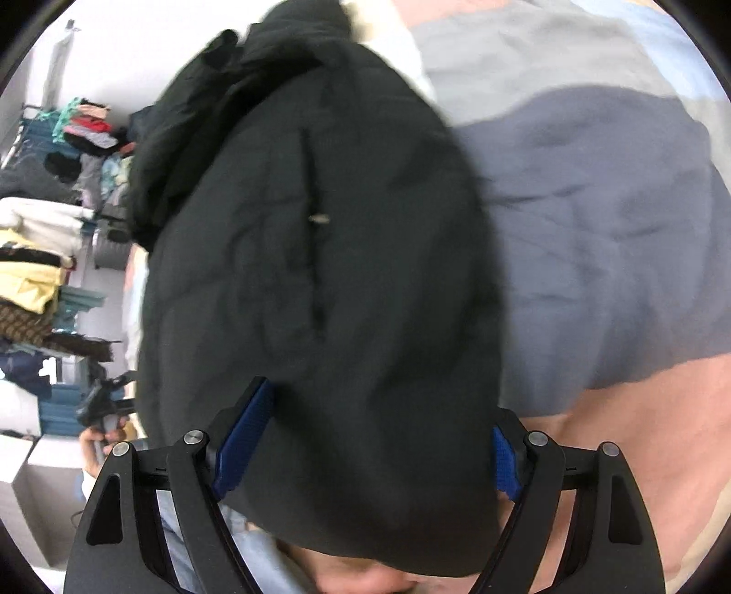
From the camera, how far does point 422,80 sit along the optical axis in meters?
0.15

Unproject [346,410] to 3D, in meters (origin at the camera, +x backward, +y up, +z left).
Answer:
(-0.111, -0.044, 0.007)

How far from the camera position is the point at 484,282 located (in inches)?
4.21

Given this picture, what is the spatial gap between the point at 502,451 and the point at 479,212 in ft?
0.32

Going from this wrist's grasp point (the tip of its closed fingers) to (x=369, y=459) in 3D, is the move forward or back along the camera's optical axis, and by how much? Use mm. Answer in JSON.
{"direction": "back", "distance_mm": 26}

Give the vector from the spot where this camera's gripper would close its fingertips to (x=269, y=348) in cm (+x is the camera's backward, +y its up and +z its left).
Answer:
(-0.8, 1.4, 5.0)

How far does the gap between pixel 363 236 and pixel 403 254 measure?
2.4 centimetres

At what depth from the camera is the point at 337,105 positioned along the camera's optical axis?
15.7 cm

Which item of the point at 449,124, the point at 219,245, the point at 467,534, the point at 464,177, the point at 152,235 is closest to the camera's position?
the point at 467,534

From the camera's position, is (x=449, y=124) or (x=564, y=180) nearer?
(x=564, y=180)

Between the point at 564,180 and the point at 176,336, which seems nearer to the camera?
the point at 564,180

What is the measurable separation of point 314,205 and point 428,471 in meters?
0.14

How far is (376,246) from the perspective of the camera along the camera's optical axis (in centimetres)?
12.4

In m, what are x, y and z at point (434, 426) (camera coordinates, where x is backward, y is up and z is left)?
(-0.100, -0.047, -0.027)

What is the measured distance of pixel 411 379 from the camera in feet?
0.35

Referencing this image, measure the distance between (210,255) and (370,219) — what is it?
11.8 centimetres

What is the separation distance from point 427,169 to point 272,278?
0.10 m

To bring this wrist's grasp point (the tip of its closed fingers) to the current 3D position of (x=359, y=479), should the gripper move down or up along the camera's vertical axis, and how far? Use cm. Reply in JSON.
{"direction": "down", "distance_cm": 3.7}

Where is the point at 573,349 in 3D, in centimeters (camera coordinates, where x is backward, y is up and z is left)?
(-9.5, -1.9, -9.0)

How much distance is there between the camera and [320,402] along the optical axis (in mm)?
118

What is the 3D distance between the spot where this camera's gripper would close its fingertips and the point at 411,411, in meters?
0.03

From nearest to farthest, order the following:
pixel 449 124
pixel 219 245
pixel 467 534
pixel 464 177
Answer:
pixel 467 534 < pixel 464 177 < pixel 449 124 < pixel 219 245

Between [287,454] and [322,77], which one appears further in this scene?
[322,77]

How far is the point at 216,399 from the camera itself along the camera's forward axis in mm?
145

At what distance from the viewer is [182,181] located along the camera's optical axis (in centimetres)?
26.6

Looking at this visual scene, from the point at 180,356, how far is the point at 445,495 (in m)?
0.19

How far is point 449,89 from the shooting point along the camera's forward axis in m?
0.14
